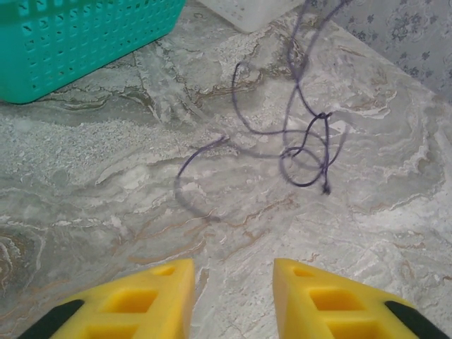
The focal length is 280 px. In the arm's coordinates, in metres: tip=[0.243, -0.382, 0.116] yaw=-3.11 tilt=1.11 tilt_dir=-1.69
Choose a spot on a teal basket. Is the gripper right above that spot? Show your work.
Teal basket: at (55, 42)
Where the gripper would land: (188, 319)
Error right in the image ≈ -0.115 m
Error up in the image ≈ 0.152 m
Image right, in the arm's axes = (cos(yaw), sin(yaw)) = (cos(-3.11), sin(-3.11)) = (-1.000, -0.032)
Image up, in the arm's axes = (-sin(yaw), cos(yaw)) = (0.032, -1.000)
Move = error right · image right + error up · image up = -0.115 · (-1.000, -0.032) + 0.152 · (0.032, -1.000) = (0.120, -0.148) m
Goal = tip + move = (0.243, -0.382) + (0.120, -0.148) = (0.363, -0.530) m
Length of the move = √(0.120² + (-0.148)²) = 0.191 m
Lined up (within 0.02 m)? 0.191 ≥ 0.02, so no
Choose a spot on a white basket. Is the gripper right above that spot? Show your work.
White basket: at (248, 14)
Where the gripper would land: (188, 319)
Error right in the image ≈ 0.036 m
Error up in the image ≈ 0.324 m
Image right, in the arm's axes = (cos(yaw), sin(yaw)) = (cos(-3.11), sin(-3.11)) = (-1.000, -0.032)
Image up, in the arm's axes = (-sin(yaw), cos(yaw)) = (0.032, -1.000)
Move = error right · image right + error up · image up = 0.036 · (-1.000, -0.032) + 0.324 · (0.032, -1.000) = (-0.026, -0.325) m
Goal = tip + move = (0.243, -0.382) + (-0.026, -0.325) = (0.217, -0.707) m
Length of the move = √((-0.026)² + (-0.325)²) = 0.326 m
Lined up (within 0.02 m)? 0.326 ≥ 0.02, so no
